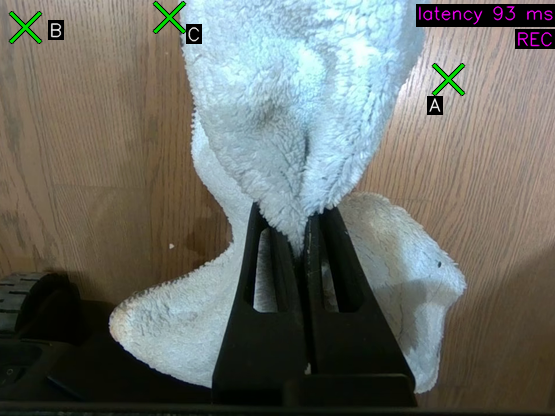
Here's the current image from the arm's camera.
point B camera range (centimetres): 42.0
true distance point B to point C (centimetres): 17.3
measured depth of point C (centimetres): 42.1
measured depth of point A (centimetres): 44.8
